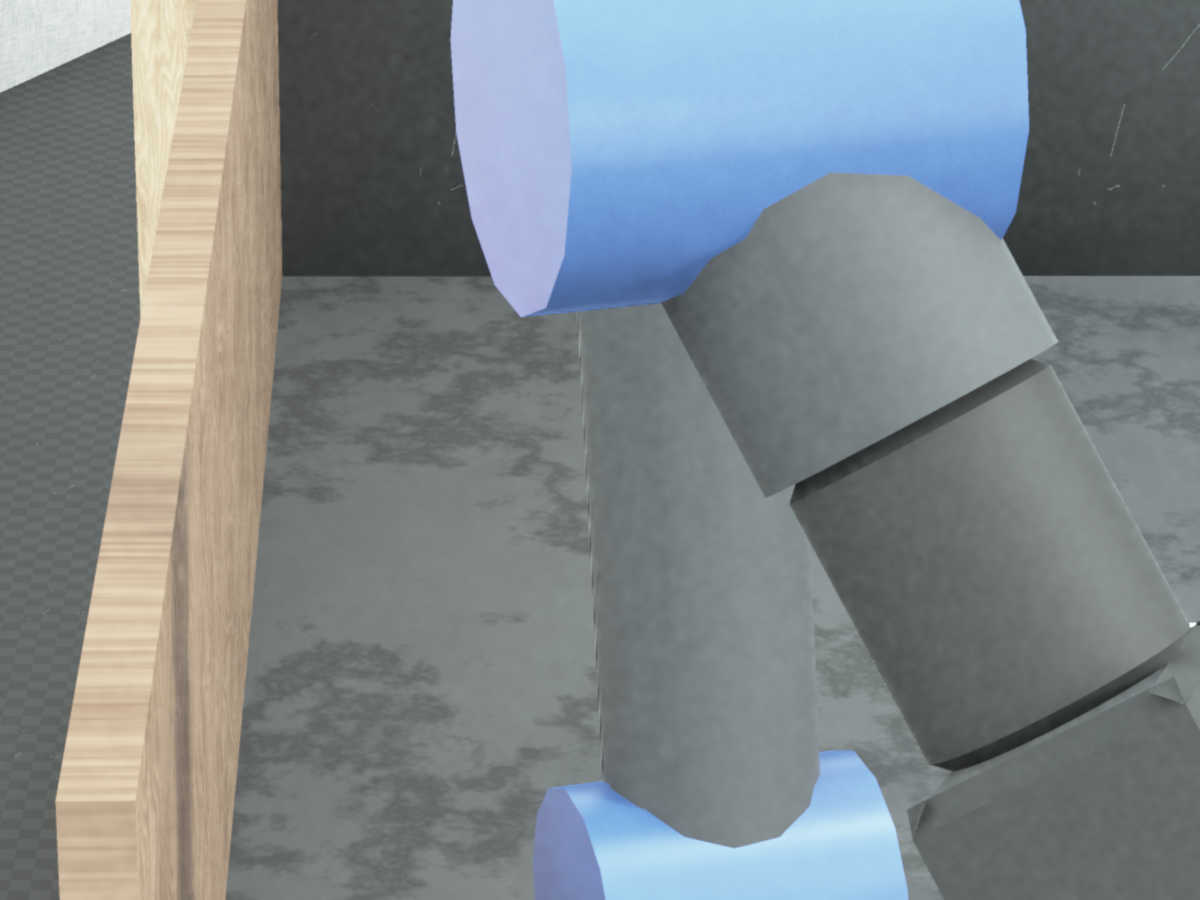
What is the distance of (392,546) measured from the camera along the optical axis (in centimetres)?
174.9

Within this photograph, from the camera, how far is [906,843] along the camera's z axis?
59.57 inches

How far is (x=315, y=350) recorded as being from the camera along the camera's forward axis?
6.412 ft

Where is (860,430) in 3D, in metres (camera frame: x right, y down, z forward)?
(0.046, -0.003, 0.717)

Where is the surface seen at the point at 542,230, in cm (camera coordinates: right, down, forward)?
(-1.0, -3.9, 72.1)

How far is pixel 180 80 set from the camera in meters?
3.085

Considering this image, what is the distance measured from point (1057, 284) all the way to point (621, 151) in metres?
1.367

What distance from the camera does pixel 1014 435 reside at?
0.721 metres

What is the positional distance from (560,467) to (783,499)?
732 mm

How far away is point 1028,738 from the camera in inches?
28.41

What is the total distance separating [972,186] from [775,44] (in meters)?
0.047

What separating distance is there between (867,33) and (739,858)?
435 mm

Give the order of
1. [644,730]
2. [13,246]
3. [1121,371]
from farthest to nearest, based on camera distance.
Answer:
[13,246]
[1121,371]
[644,730]

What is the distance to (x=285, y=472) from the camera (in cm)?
182.0

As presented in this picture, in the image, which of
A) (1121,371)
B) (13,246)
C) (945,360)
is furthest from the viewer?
(13,246)

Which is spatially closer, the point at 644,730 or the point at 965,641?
the point at 965,641

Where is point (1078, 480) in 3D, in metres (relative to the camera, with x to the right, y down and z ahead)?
(0.085, 0.005, 0.726)

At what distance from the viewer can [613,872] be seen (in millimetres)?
1097

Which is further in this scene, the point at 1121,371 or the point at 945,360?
the point at 1121,371

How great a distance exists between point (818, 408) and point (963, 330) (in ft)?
0.095

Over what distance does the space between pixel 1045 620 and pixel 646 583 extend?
386 mm

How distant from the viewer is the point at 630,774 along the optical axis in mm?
1114

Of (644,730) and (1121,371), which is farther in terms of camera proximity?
(1121,371)
